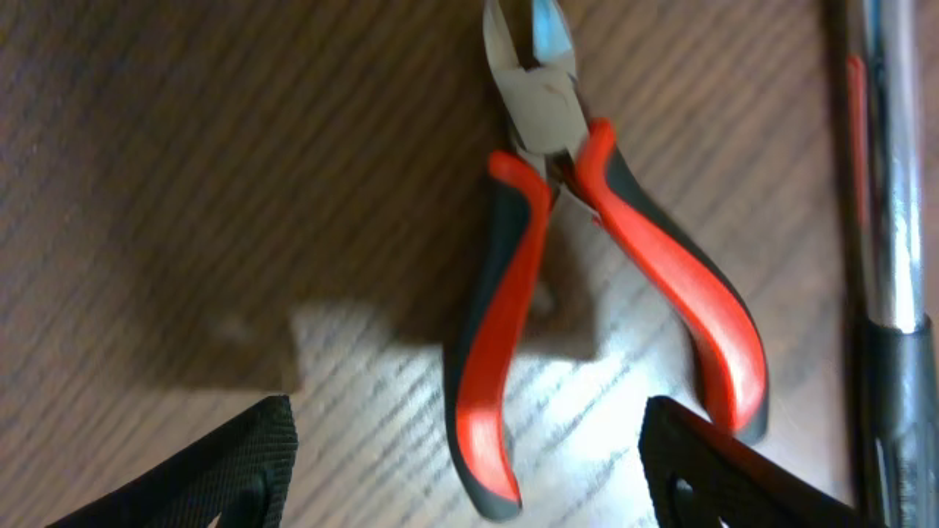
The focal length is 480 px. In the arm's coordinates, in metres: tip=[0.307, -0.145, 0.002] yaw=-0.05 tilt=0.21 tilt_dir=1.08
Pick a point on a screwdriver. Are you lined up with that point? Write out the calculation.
Screwdriver: at (895, 364)
Going straight down, the gripper lands at: (462, 421)
Gap right in the picture ≈ 0.098 m
Gap up in the picture ≈ 0.009 m
Picture right, in the arm's axes = (cos(yaw), sin(yaw)) = (cos(-0.05), sin(-0.05)) = (0.999, -0.050)
Picture up, in the arm's axes = (-sin(yaw), cos(yaw)) = (0.050, 0.999)
Move = gap right × picture right + gap up × picture up = 0.098 × (0.999, -0.050) + 0.009 × (0.050, 0.999) = (0.098, 0.004) m
Goal = tip + move = (0.307, -0.145) + (0.098, 0.004) = (0.405, -0.141) m
Length of the move = √(0.098² + 0.004²) = 0.098 m
Lined up (within 0.02 m)? 0.098 ≥ 0.02, so no
